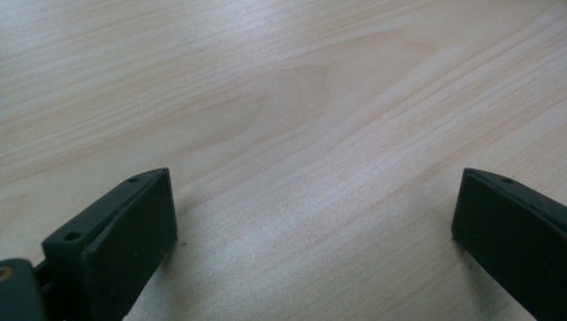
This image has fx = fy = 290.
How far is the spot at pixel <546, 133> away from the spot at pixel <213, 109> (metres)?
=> 0.144
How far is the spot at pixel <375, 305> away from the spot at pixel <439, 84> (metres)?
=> 0.102
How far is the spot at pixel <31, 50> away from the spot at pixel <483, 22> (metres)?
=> 0.235
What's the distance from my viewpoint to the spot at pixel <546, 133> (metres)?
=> 0.123
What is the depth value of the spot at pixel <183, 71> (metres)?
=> 0.137
